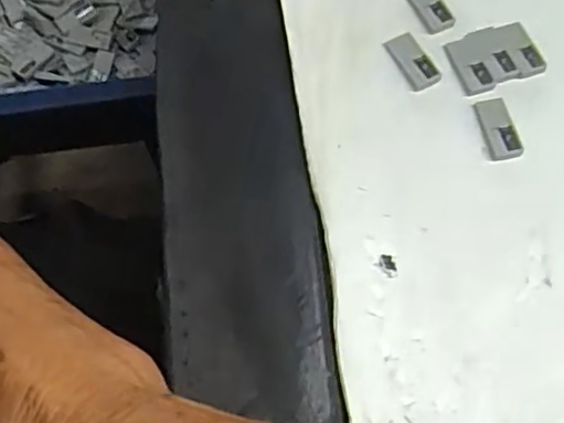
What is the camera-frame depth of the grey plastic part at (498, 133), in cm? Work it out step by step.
Opposite edges: (488, 99), (508, 159)
Physical size across the line of sight ≈ 2.7 cm
Size in the image = √((508 − 488)² + (159 − 99)²) = 63 px
Focal length ≈ 680 px
Depth = focal length × physical size / size in the image = 680 × 2.7 / 63 = 29.1 cm
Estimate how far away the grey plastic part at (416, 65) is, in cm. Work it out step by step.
Opposite edges: (397, 36), (430, 86)
Physical size across the line of sight ≈ 2.7 cm
Size in the image = √((430 − 397)² + (86 − 36)²) = 60 px
Depth = focal length × physical size / size in the image = 680 × 2.7 / 60 = 30.6 cm
